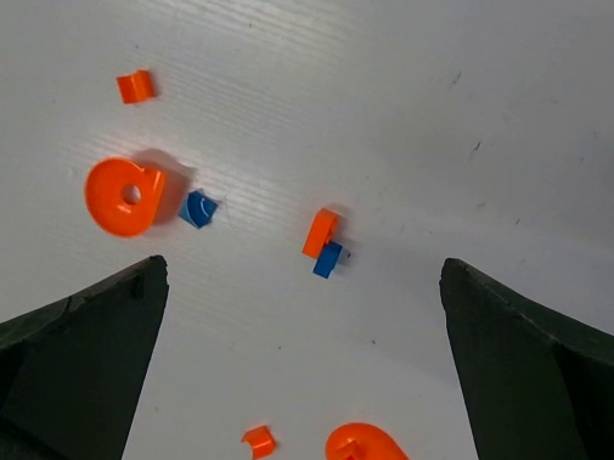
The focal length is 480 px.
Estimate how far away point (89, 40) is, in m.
0.276
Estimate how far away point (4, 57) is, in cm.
29.1
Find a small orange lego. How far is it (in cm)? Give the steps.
Pixel: (136, 89)
Edges: (121, 91), (151, 82)
Apparent span = sqrt((151 - 121)^2 + (91 - 82)^2) = 31 px
Actual span: about 1.8 cm
Distance = focal length * actual span / apparent span = 480 * 1.8 / 31 = 27.9 cm
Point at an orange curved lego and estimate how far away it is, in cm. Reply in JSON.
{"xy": [364, 455], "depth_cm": 28.6}
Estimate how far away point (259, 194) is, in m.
0.274
